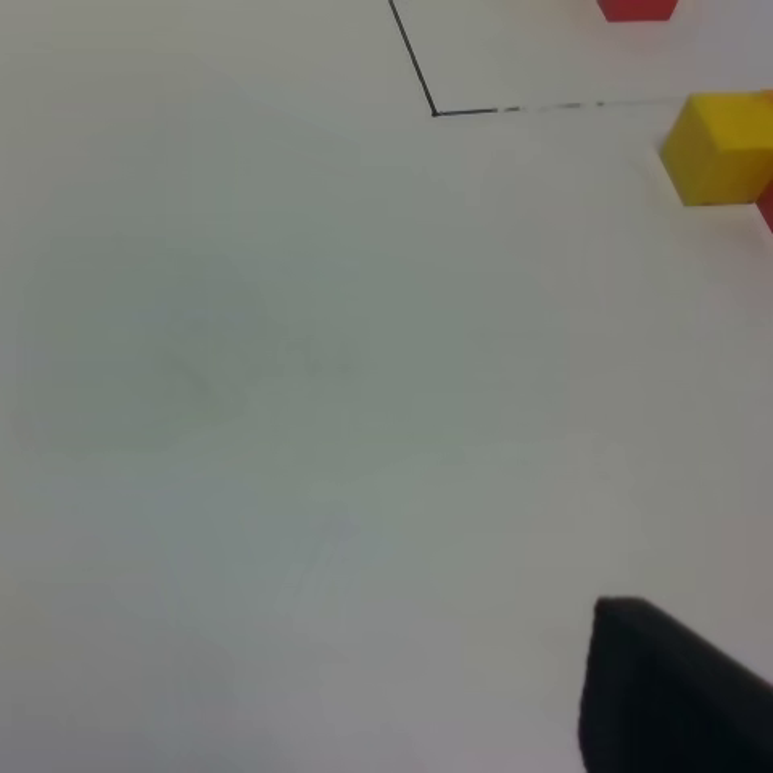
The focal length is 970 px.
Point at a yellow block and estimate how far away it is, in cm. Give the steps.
Position in the image: (717, 152)
Edge pixels: (716, 93), (719, 203)
Span in the image = sqrt((719 - 716)^2 + (203 - 93)^2) = 110 px
Actual span ≈ 5.3 cm
Distance = focal length * actual span / span in the image = 970 * 5.3 / 110 = 46.7 cm
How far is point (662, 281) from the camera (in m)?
0.464
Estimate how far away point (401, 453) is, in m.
0.399
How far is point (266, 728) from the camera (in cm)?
33.0
